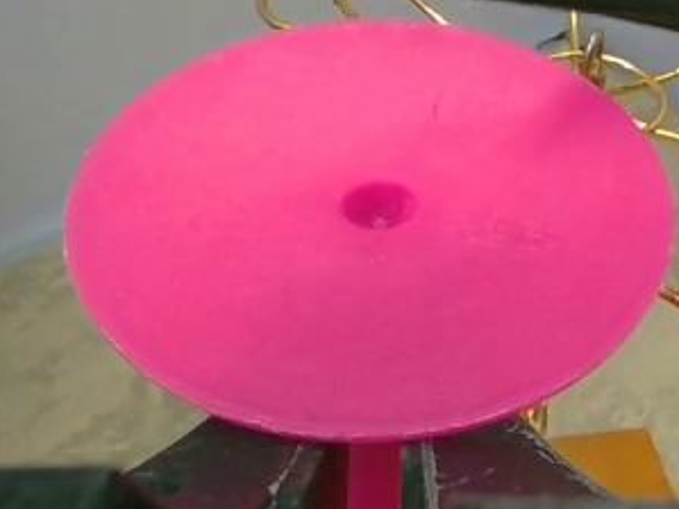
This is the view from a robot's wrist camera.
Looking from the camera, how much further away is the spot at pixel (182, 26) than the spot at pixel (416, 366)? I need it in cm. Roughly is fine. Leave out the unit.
61
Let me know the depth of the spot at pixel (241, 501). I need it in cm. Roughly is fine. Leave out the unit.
7
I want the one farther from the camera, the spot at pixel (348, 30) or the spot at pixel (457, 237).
spot at pixel (348, 30)
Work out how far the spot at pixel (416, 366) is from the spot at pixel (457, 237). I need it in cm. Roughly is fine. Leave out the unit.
2
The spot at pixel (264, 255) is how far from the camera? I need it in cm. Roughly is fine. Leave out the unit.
10
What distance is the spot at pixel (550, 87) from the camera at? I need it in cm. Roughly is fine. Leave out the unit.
12
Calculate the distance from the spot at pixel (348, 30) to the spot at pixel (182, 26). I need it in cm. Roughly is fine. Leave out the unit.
60
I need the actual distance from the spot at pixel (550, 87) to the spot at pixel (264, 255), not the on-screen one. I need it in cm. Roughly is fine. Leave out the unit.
5
